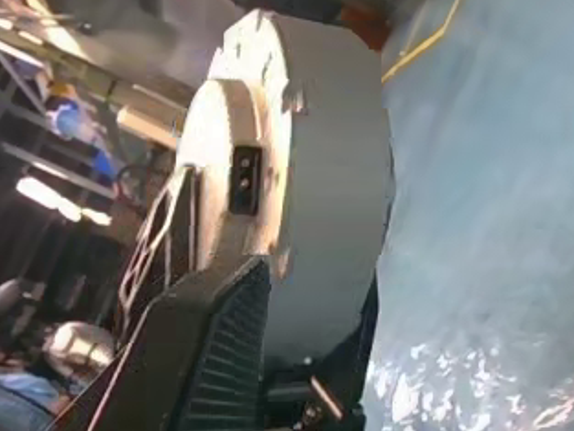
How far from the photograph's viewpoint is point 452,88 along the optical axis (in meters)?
0.571

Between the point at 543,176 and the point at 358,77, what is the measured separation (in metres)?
0.213

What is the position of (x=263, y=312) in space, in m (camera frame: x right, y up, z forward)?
(-0.003, -0.013, 0.101)

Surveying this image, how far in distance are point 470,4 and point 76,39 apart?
0.467 m

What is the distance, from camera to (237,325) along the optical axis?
0.287 feet

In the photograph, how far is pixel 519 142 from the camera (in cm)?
37.2

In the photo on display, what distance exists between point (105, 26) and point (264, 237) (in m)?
0.797

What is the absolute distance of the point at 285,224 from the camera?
0.127m

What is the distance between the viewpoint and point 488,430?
0.272m

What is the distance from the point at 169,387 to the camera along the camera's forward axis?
0.071 m

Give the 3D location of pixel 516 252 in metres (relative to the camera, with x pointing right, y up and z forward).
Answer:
(0.104, -0.017, 0.318)

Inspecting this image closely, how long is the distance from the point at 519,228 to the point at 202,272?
10.15 inches

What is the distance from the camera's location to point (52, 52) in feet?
2.903

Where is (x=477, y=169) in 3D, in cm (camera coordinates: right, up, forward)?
(11.4, 2.7, 42.0)

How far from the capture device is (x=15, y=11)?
0.833 metres

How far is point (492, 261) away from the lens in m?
0.338
